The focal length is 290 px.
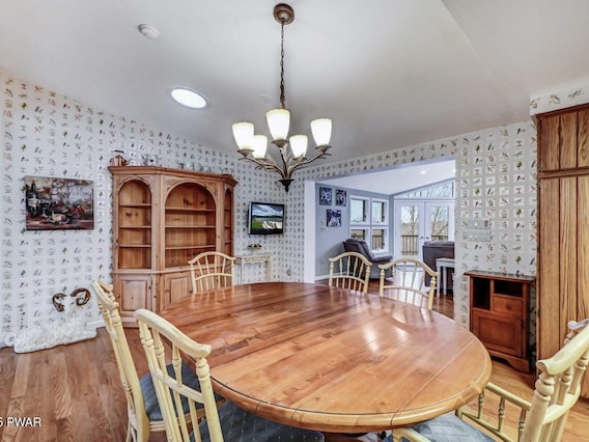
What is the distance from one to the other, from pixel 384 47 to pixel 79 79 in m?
3.10

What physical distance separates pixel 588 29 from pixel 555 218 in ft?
4.06

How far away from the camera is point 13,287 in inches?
125

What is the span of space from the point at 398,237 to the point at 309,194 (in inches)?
188

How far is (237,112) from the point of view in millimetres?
3430

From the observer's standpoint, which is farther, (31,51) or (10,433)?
(31,51)

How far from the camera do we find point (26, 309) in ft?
10.6

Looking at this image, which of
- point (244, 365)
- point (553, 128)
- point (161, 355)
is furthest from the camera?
point (553, 128)

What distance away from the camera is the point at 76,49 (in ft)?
8.58

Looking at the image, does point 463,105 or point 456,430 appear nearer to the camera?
point 456,430

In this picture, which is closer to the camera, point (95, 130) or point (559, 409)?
point (559, 409)

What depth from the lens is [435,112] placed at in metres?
2.92

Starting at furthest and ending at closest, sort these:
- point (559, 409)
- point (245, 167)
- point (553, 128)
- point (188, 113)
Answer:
point (245, 167) > point (188, 113) > point (553, 128) > point (559, 409)

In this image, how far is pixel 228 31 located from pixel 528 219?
325 cm

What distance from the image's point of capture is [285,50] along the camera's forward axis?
2.37 metres

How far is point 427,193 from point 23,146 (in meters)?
9.14

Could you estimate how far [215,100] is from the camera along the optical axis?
324 centimetres

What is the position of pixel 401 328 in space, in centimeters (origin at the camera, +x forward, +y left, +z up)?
(144, -54, -54)

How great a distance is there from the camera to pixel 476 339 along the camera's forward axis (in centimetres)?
129

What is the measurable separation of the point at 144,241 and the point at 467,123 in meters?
4.29

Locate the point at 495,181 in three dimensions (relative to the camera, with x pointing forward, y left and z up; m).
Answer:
(3.06, -2.14, 0.43)

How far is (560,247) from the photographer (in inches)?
84.8

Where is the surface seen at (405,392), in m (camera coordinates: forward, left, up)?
(0.91, -0.35, -0.54)
